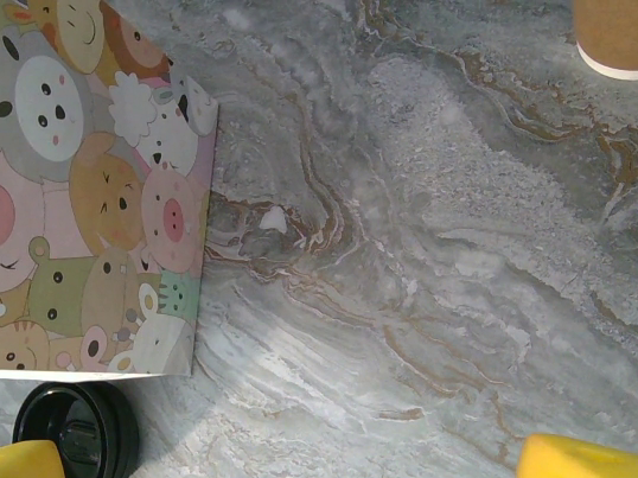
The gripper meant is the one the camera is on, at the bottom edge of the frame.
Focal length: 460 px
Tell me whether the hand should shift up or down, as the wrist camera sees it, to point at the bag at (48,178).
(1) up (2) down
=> 1
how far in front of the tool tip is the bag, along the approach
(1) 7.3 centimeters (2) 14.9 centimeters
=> 2
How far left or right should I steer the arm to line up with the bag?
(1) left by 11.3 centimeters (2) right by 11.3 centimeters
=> 1
